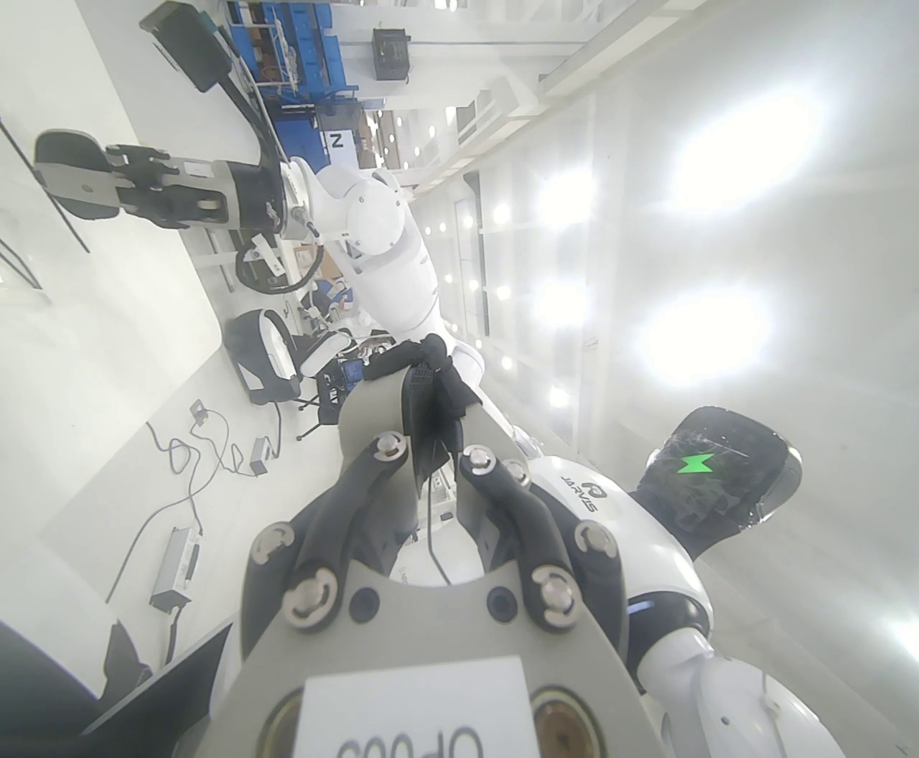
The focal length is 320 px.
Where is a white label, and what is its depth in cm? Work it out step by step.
Location: (414, 708)
Edge pixels: (299, 707), (530, 707)
Apparent span = 530 − 299 = 231 px
Real span ≈ 3.4 cm
Distance from the camera = focal length × real span / apparent span = 320 × 3.4 / 231 = 4.7 cm
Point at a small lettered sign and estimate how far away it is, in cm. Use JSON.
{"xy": [339, 139], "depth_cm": 547.8}
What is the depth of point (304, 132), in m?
5.257
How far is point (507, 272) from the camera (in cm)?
617.1
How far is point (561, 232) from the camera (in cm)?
496.6
